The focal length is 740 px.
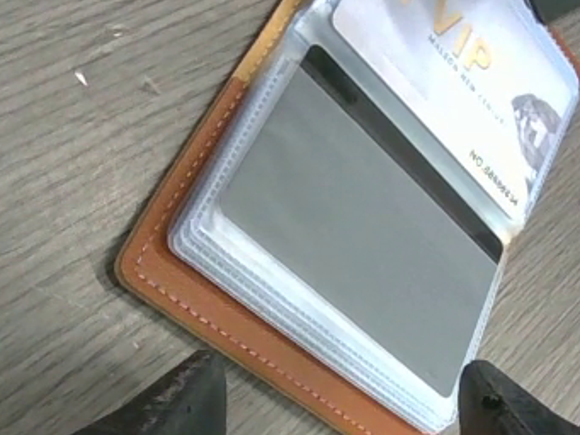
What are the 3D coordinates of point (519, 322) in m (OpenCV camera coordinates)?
(0.076, 0.034, 0.236)

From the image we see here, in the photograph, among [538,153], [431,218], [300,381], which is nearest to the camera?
[300,381]

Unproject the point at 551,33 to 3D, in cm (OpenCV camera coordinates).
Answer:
(9.2, -6.4, 25.7)

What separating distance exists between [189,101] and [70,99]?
0.090 feet

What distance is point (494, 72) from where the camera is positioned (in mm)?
221

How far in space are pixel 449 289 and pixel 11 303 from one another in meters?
0.11

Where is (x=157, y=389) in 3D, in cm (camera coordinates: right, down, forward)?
(-2.2, 2.9, 12.2)

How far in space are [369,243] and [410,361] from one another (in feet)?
0.10

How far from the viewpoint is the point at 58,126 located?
0.520 ft

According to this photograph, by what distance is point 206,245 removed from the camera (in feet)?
0.51

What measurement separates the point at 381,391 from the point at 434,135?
0.07m

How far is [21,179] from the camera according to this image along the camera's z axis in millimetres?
153

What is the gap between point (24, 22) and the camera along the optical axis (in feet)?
0.51

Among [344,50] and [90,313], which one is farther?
[344,50]

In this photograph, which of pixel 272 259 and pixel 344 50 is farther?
pixel 344 50

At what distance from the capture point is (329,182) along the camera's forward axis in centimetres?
18.0

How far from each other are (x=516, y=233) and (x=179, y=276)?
11.1 cm

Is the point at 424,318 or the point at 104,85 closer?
the point at 104,85

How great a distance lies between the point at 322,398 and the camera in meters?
0.18

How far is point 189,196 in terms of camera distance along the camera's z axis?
0.16m

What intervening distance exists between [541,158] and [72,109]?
0.469 ft

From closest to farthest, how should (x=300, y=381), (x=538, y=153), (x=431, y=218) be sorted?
(x=300, y=381) < (x=431, y=218) < (x=538, y=153)

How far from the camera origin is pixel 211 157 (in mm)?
169
